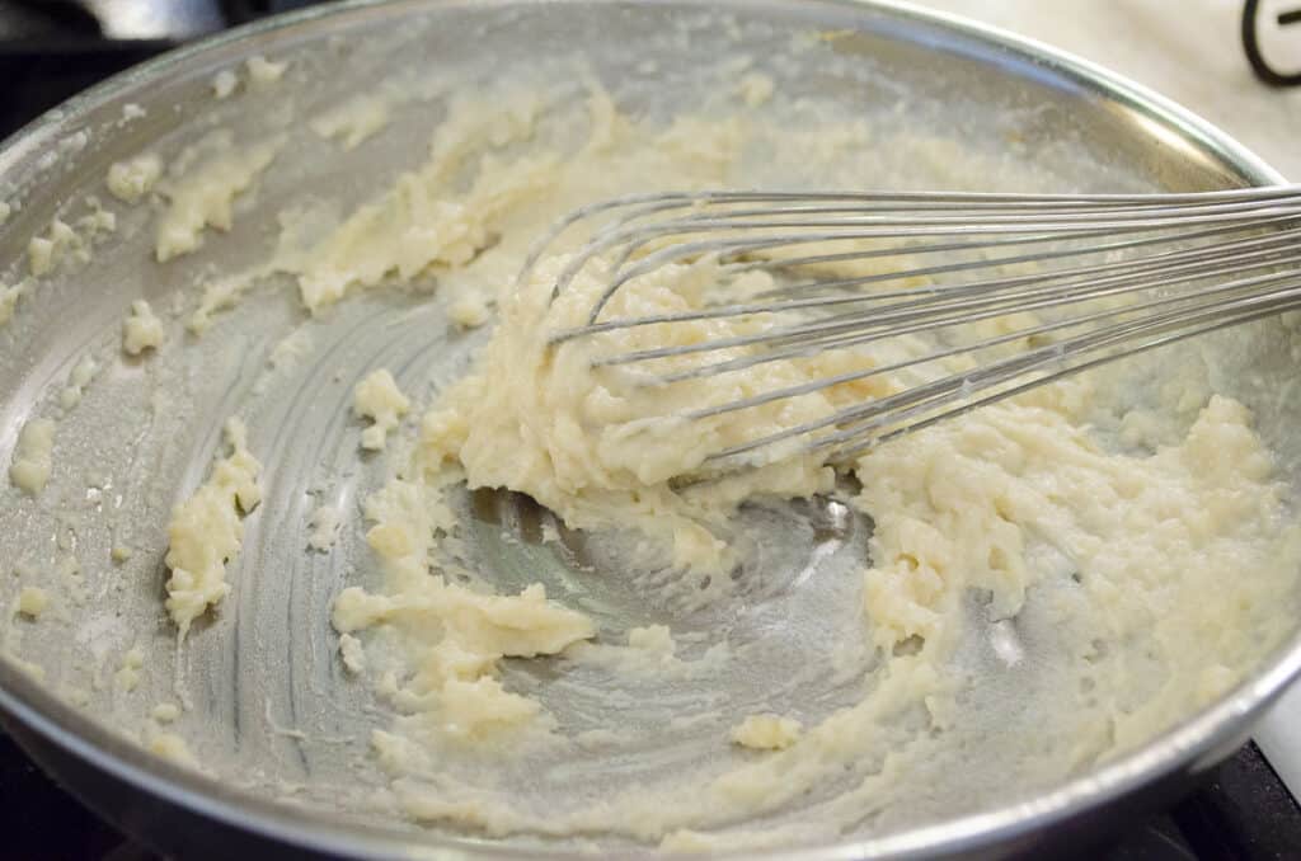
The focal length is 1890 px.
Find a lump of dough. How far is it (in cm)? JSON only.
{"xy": [210, 531], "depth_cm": 36.2}
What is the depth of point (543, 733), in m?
0.33
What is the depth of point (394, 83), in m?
0.43
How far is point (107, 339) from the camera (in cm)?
38.9
